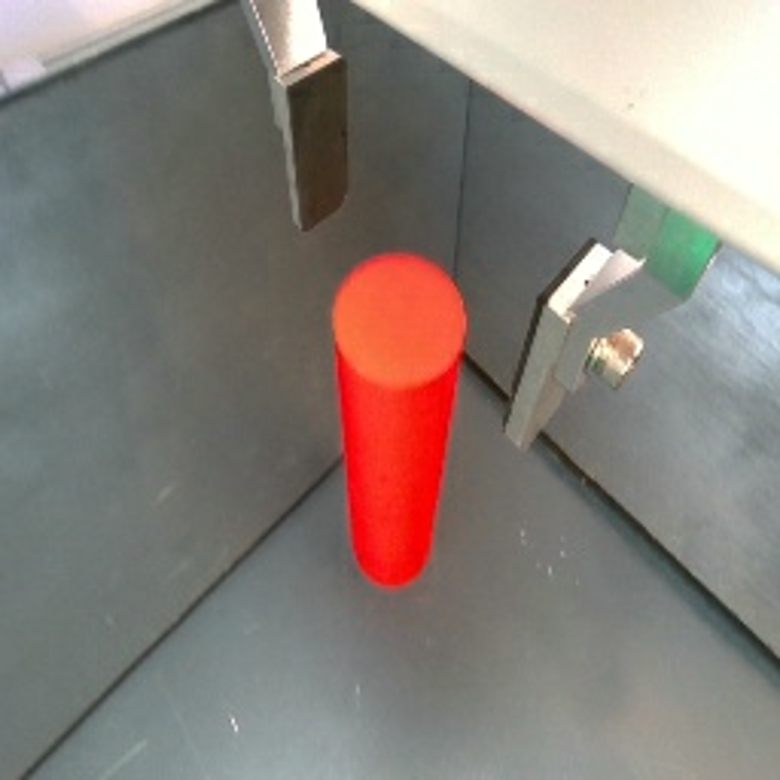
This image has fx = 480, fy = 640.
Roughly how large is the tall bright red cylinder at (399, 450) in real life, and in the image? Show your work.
Actual size ≈ 15.2 cm
Opposite edges: (399, 254), (399, 583)
Apparent size = 583 - 254 = 329 px
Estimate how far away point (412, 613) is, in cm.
27.9
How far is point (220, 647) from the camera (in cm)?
26.9
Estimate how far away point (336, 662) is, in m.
0.266
